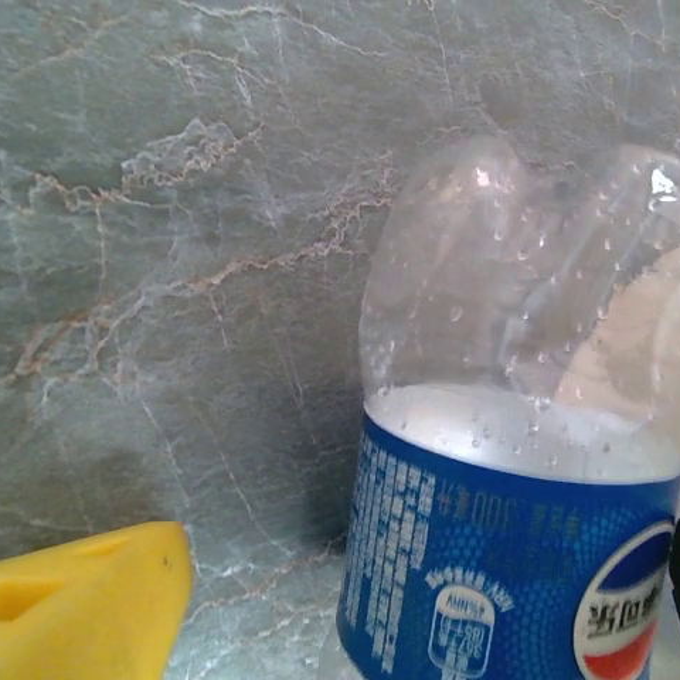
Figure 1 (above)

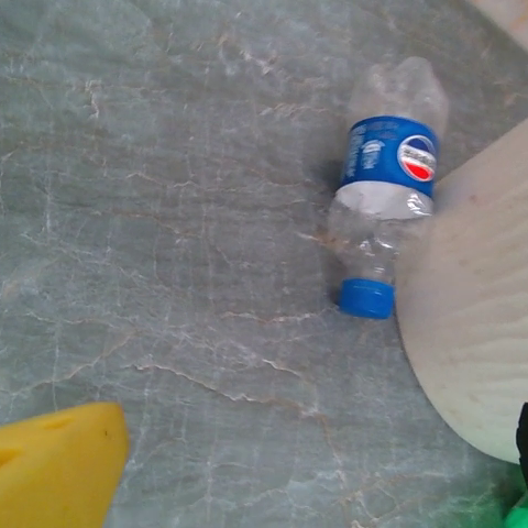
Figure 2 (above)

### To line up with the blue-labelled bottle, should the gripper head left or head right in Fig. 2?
Right.

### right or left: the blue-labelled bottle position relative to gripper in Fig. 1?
Right.

